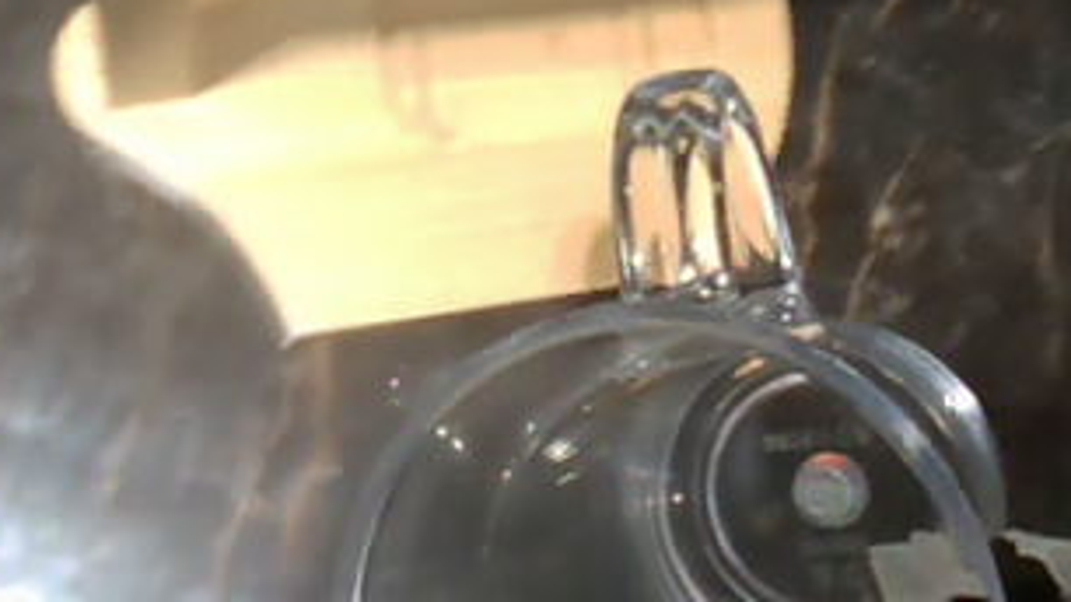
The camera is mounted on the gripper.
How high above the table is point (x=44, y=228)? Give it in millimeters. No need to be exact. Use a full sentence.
Relative to the table, the height of point (x=44, y=228) is 0 millimeters.
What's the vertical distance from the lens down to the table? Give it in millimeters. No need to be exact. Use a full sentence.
The lens's height over the table is 430 millimeters.
